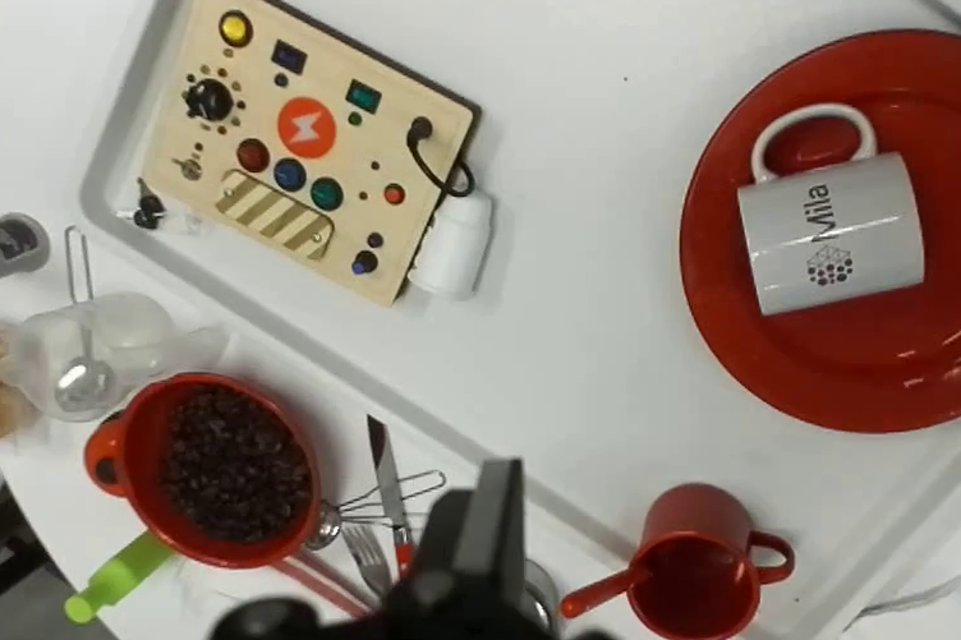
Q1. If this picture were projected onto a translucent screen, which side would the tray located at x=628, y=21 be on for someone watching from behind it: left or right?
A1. left

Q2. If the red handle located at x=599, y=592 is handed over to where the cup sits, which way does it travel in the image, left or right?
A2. right

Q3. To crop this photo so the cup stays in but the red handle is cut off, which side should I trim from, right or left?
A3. left

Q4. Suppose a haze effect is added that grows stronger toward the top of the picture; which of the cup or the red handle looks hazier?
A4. the cup

